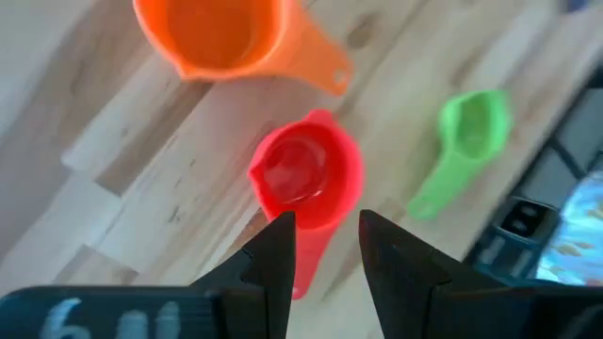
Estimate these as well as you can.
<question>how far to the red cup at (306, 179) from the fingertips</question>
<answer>14.7 centimeters from the fingertips.</answer>
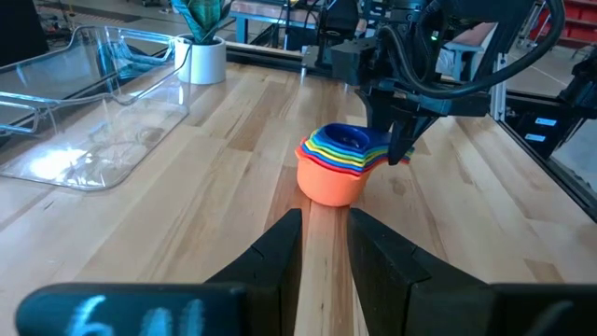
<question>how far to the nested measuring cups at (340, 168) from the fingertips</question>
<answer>19.9 centimeters from the fingertips.</answer>
